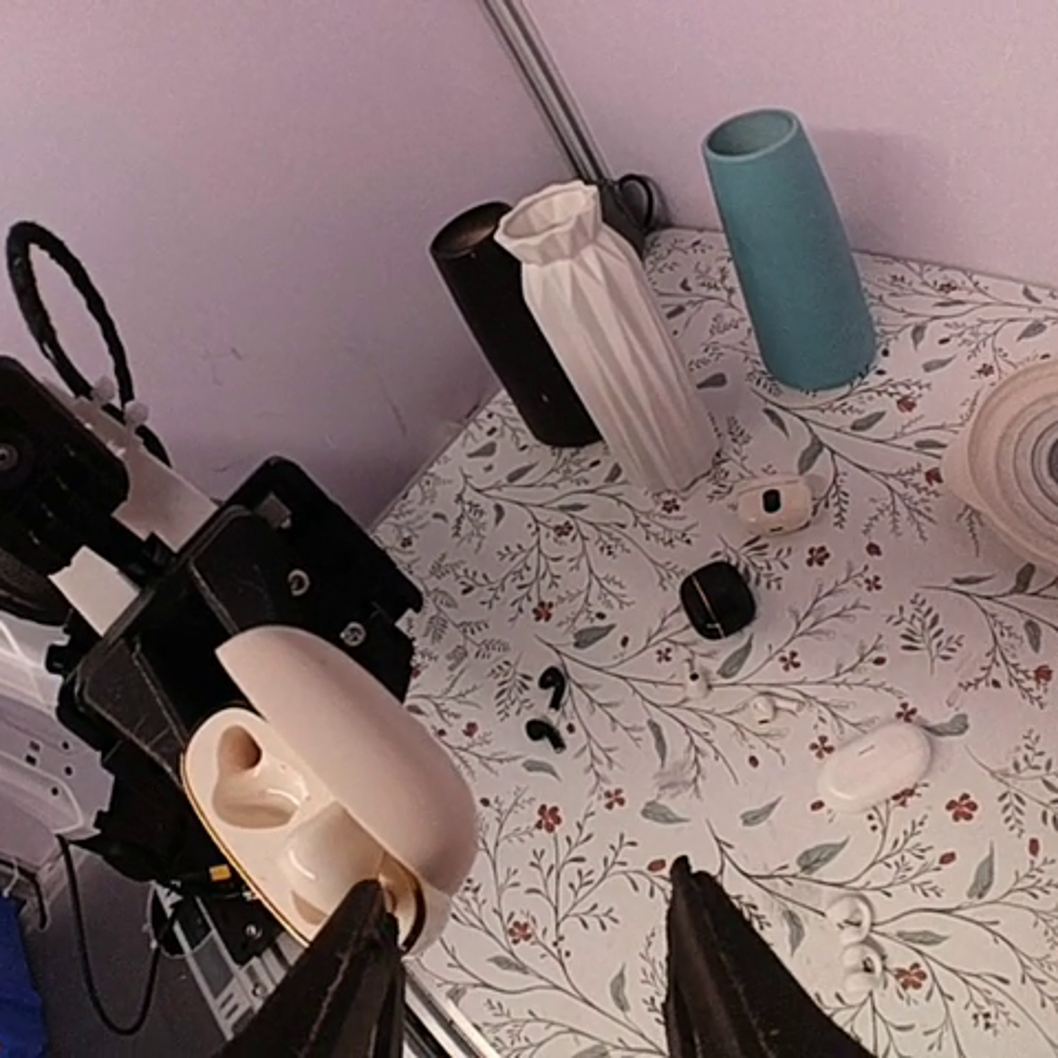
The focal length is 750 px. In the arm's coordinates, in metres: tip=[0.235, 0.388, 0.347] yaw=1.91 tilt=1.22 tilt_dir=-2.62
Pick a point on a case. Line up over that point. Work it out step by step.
Case: at (344, 772)
Spot straight below the gripper: (821, 1007)
Offset right in the image: about -0.016 m
Offset up in the image: about 0.015 m
Image right, in the arm's axes = (cos(yaw), sin(yaw)) = (cos(1.91), sin(1.91)) = (-0.333, 0.943)
Image up, in the arm's axes = (-sin(yaw), cos(yaw)) = (-0.943, -0.333)
Move = offset right * image right + offset up * image up = -0.016 * (-0.333, 0.943) + 0.015 * (-0.943, -0.333) = (-0.009, -0.020) m
Target = tip + move = (0.235, 0.388) + (-0.009, -0.020) = (0.226, 0.368) m
Distance to move = sqrt((-0.009)^2 + (-0.020)^2) = 0.022 m
Lined up already (within 0.02 m)? 0.022 >= 0.02, so no
